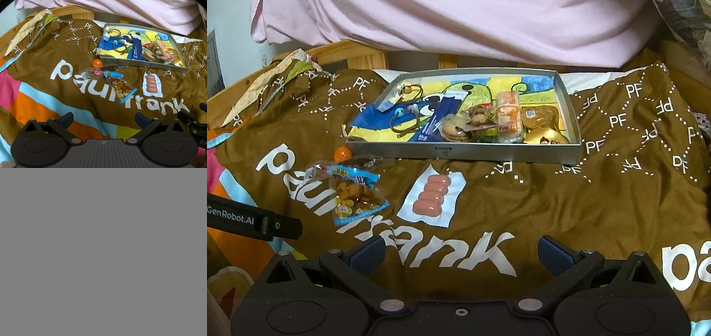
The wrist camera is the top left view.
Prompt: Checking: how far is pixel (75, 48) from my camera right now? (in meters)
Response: 0.282m

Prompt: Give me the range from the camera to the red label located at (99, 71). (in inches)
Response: 10.3in

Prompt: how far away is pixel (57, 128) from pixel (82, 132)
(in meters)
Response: 0.099m

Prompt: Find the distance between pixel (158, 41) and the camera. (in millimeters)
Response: 326mm

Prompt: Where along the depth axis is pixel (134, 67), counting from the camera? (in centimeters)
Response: 30.5cm

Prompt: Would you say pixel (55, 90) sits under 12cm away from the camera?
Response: No

